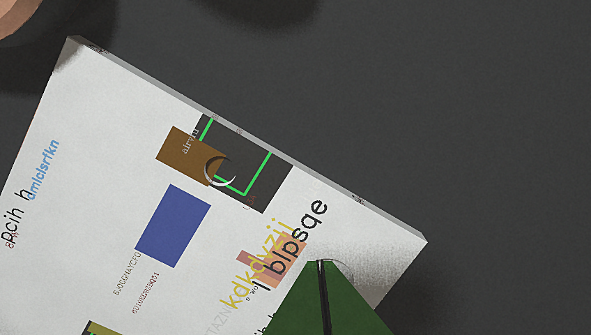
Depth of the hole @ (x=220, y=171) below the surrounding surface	0.3 centimeters
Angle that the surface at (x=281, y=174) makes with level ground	0°
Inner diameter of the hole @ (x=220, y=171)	1.4 centimeters
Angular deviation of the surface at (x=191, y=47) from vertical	90°
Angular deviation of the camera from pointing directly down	19°
